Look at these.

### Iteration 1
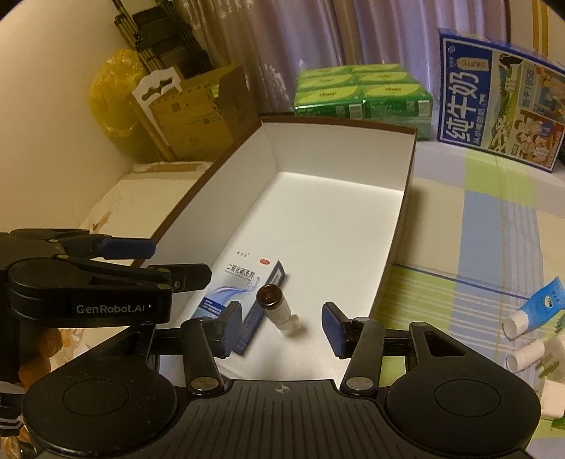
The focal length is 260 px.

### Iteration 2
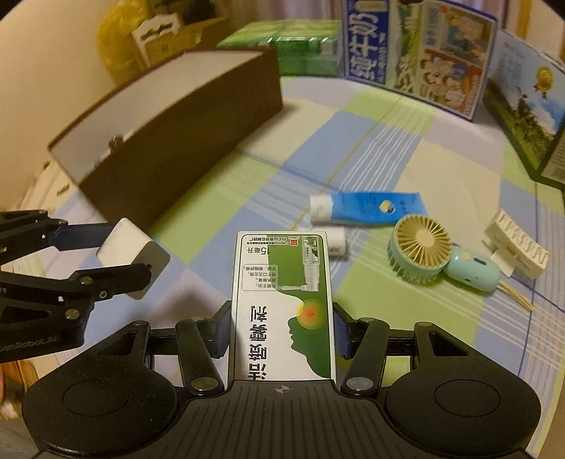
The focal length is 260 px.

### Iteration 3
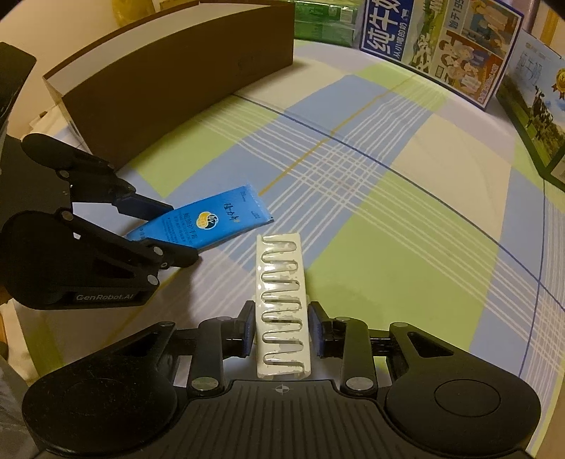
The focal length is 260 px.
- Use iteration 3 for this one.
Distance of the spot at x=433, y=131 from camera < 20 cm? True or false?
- false
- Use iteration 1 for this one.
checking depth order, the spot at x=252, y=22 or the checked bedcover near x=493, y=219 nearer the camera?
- Looks like the checked bedcover near x=493, y=219.
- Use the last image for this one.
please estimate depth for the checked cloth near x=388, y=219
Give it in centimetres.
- It's about 22.0 cm away.
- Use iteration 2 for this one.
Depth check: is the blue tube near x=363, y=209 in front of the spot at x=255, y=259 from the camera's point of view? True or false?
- false
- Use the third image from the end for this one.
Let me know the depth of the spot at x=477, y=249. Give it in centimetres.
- 28.5 cm from the camera.
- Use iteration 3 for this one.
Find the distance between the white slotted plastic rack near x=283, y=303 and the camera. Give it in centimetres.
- Around 12.5 cm.
